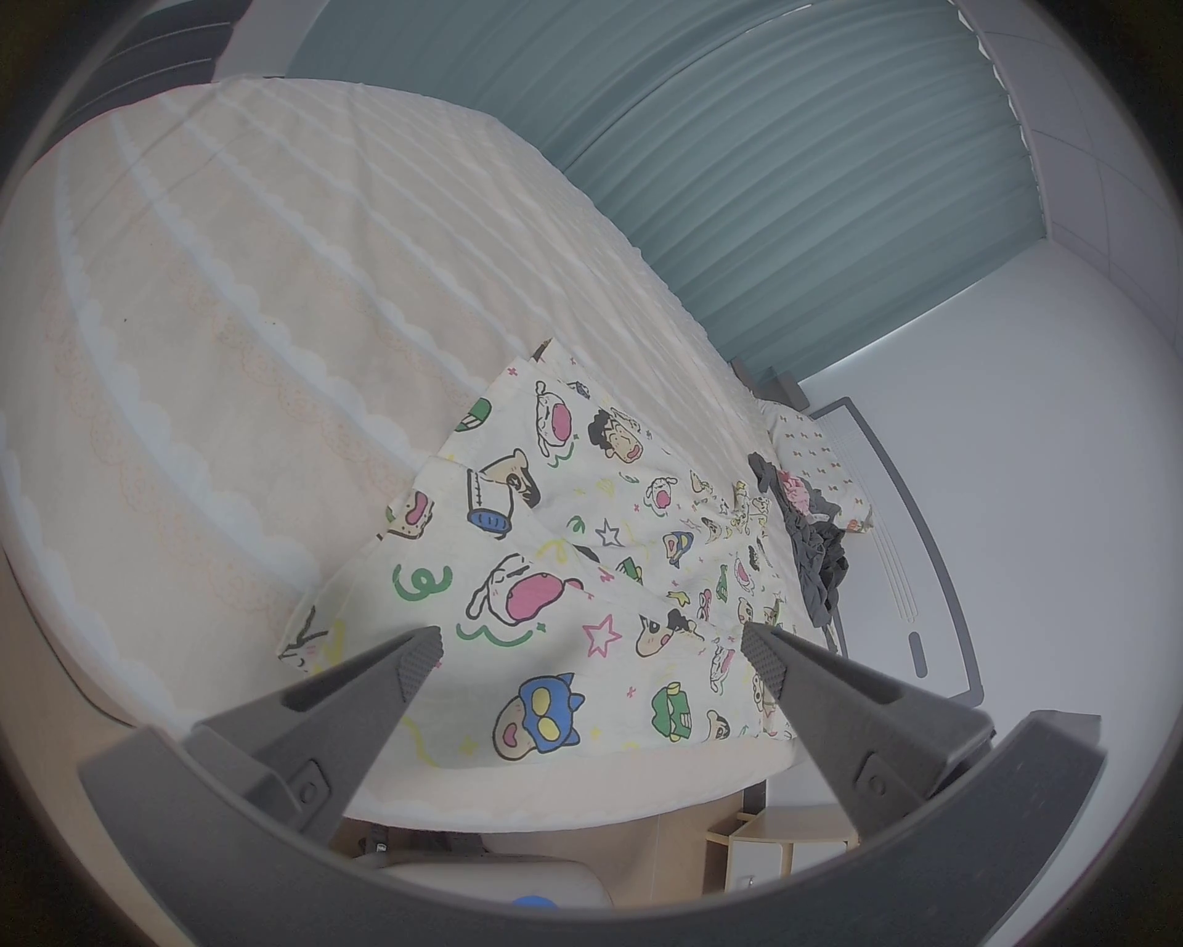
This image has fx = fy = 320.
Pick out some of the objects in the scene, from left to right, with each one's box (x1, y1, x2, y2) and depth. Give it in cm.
1. white cartoon print blanket: [280, 342, 803, 768], 16.2 cm
2. dark gray clothing: [749, 453, 848, 628], 74.5 cm
3. white patterned pillow: [757, 400, 872, 532], 105.9 cm

